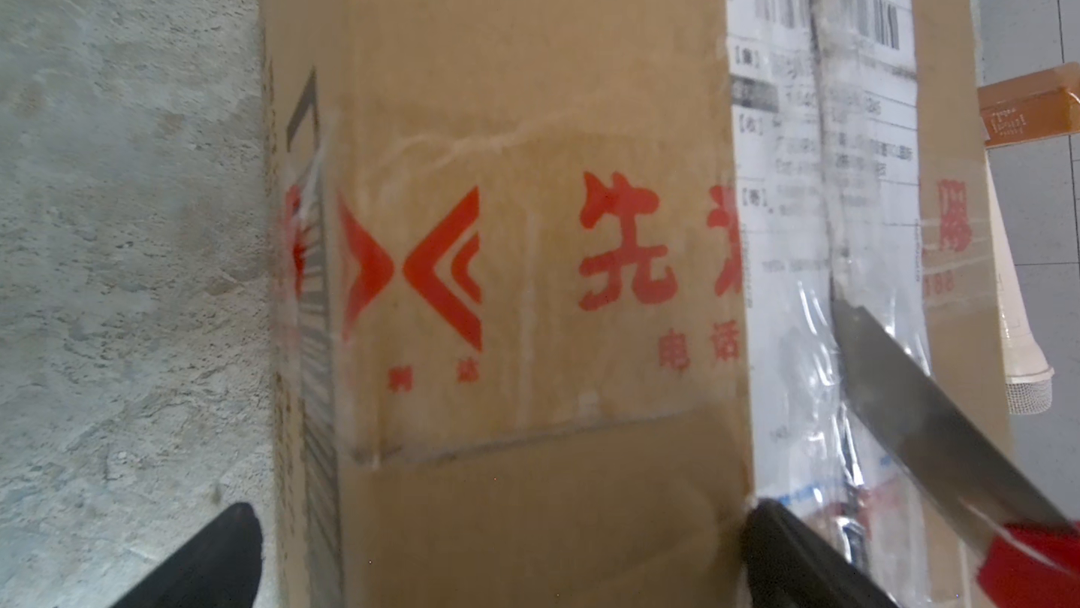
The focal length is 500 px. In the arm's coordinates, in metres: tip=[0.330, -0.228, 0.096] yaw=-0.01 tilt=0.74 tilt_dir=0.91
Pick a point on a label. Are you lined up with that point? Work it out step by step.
Label: pixel (776, 83)
Where the gripper would land, going straight down: (495, 531)
Offset right in the image ≈ 0.053 m
Offset up in the image ≈ 0.082 m
Image right, in the arm's axes = (cos(yaw), sin(yaw)) = (cos(-0.01), sin(-0.01)) = (1.000, -0.010)
Image up, in the arm's axes = (-sin(yaw), cos(yaw)) = (0.010, 1.000)
Move = offset right × image right + offset up × image up = 0.053 × (1.000, -0.010) + 0.082 × (0.010, 1.000) = (0.054, 0.081) m
Target = tip + move = (0.330, -0.228) + (0.054, 0.081) = (0.384, -0.147) m
Length of the move = √(0.054² + 0.081²) = 0.097 m
Lined up (within 0.02 m)? 0.097 ≥ 0.02, so no
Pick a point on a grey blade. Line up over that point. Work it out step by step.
Grey blade: pixel (982, 493)
Where the gripper would land, going straight down: (495, 531)
Offset right in the image ≈ 0.081 m
Offset up in the image ≈ 0.005 m
Image right, in the arm's axes = (cos(yaw), sin(yaw)) = (cos(-0.01), sin(-0.01)) = (1.000, -0.010)
Image up, in the arm's axes = (-sin(yaw), cos(yaw)) = (0.010, 1.000)
Move = offset right × image right + offset up × image up = 0.081 × (1.000, -0.010) + 0.005 × (0.010, 1.000) = (0.081, 0.004) m
Target = tip + move = (0.330, -0.228) + (0.081, 0.004) = (0.411, -0.224) m
Length of the move = √(0.081² + 0.004²) = 0.081 m
Lined up to begin with (within 0.02 m)? 0.081 ≥ 0.02, so no
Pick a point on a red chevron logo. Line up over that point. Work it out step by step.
Red chevron logo: pixel (441, 239)
Where the gripper would land, going straight down: (495, 531)
Offset right in the image ≈ -0.022 m
Offset up in the image ≈ 0.048 m
Image right, in the arm's axes = (cos(yaw), sin(yaw)) = (cos(-0.01), sin(-0.01)) = (1.000, -0.010)
Image up, in the arm's axes = (-sin(yaw), cos(yaw)) = (0.010, 1.000)
Move = offset right × image right + offset up × image up = -0.022 × (1.000, -0.010) + 0.048 × (0.010, 1.000) = (-0.022, 0.048) m
Target = tip + move = (0.330, -0.228) + (-0.022, 0.048) = (0.308, -0.180) m
Length of the move = √((-0.022)² + 0.048²) = 0.053 m
Lined up to begin with (within 0.02 m)? 0.053 ≥ 0.02, so no
